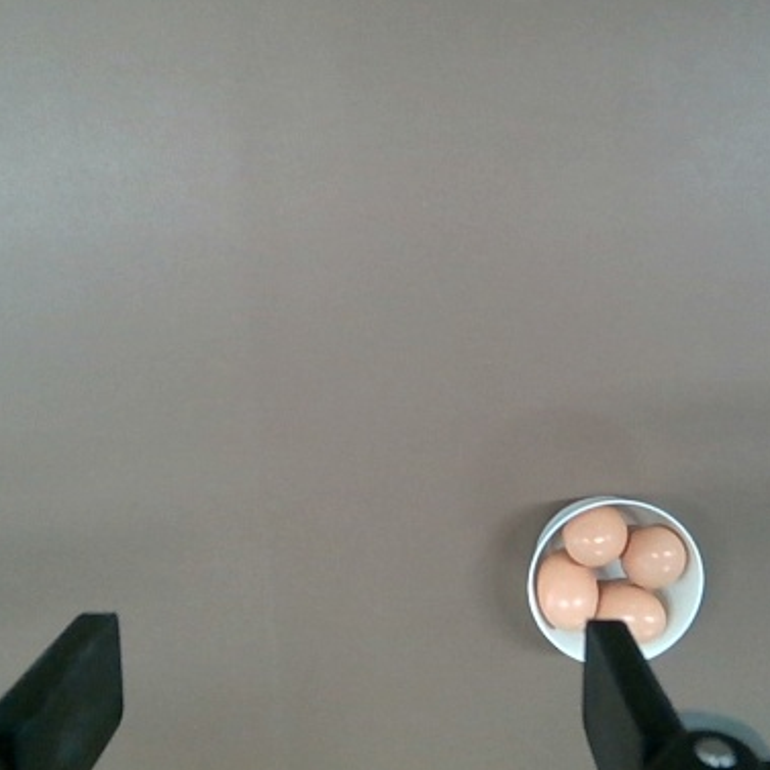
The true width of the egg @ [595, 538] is 4.3 cm.
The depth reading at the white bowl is 53.6 cm.
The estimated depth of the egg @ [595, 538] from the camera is 51.8 cm.
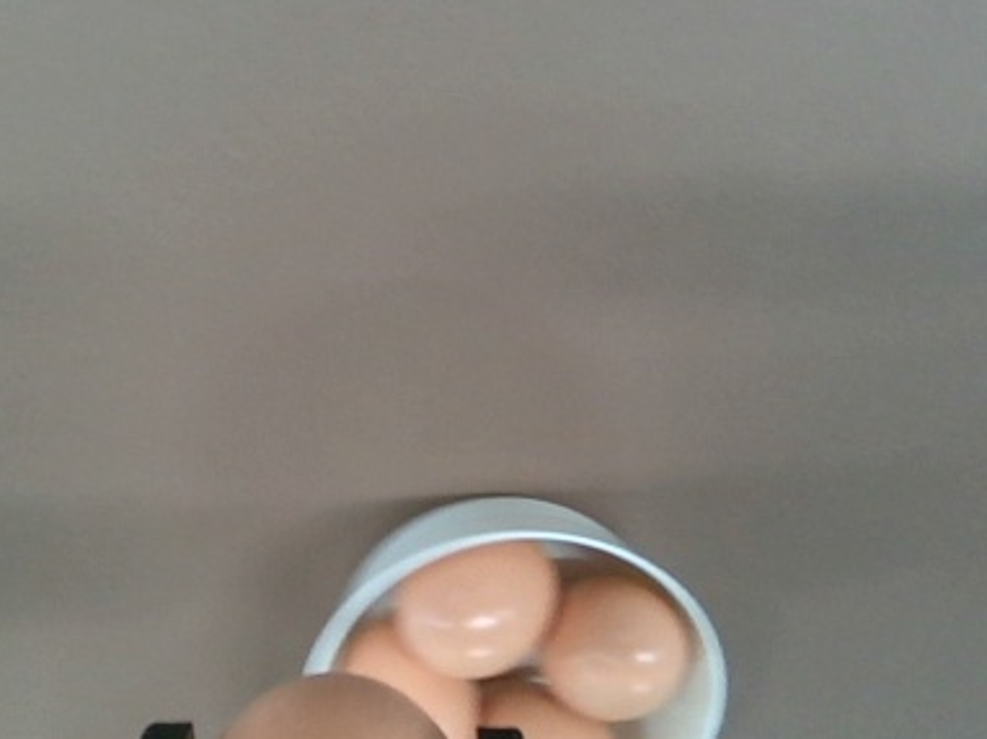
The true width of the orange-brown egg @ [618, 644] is 3.8 cm.
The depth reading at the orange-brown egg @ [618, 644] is 27.4 cm.
